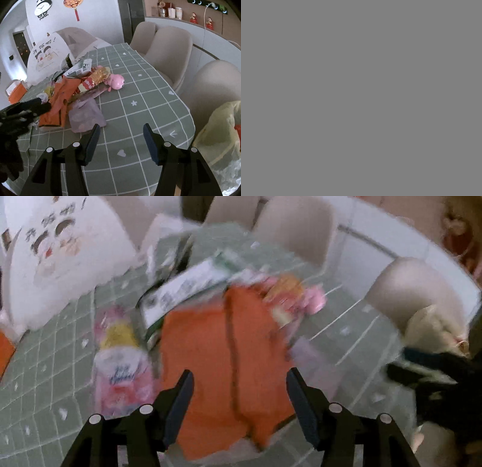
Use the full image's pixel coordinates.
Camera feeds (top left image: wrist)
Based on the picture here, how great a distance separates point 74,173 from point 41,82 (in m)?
0.554

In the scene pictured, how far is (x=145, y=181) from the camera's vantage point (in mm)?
103

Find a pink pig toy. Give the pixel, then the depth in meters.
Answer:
[116, 81], 0.225 meters

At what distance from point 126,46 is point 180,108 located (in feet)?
1.462

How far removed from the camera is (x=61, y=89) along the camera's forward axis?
189mm

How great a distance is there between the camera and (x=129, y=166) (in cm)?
12.6

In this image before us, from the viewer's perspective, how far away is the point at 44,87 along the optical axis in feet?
1.122

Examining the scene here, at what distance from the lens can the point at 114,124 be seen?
185 millimetres

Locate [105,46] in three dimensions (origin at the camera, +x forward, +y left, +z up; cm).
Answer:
(53.4, 9.5, 31.8)

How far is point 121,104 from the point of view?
0.710ft

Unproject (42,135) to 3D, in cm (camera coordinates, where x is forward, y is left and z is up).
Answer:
(18.0, 20.9, -9.7)

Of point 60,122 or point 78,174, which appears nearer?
point 78,174

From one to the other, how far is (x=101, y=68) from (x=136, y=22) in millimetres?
1469

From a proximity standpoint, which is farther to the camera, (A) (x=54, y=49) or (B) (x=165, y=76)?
(B) (x=165, y=76)

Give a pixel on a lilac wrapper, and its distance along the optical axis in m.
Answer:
[85, 117], 0.190 m

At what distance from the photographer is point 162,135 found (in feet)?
0.502

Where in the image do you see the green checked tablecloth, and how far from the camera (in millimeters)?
(136, 106), 206 millimeters

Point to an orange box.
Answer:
(17, 92)

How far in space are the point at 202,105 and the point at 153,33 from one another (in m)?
0.978

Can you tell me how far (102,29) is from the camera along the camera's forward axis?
1578 millimetres

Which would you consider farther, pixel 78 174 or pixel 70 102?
pixel 70 102
